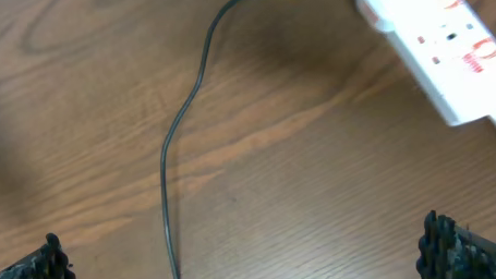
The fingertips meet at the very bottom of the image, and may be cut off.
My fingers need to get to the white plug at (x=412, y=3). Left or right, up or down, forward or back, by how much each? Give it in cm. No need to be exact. Travel 14 cm to the right, 5 cm up and 23 cm forward.
